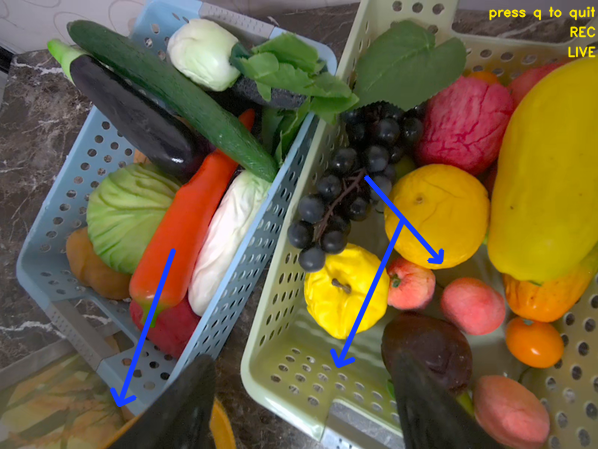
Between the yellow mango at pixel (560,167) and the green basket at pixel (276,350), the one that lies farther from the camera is the green basket.
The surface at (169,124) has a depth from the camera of 8in.
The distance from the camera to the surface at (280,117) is 8in.
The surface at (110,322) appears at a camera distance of 10in.
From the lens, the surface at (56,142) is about 15in away.
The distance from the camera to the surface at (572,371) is 6in.
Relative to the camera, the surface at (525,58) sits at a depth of 7in.
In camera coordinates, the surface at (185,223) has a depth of 8in.
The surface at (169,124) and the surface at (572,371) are 13in apart.
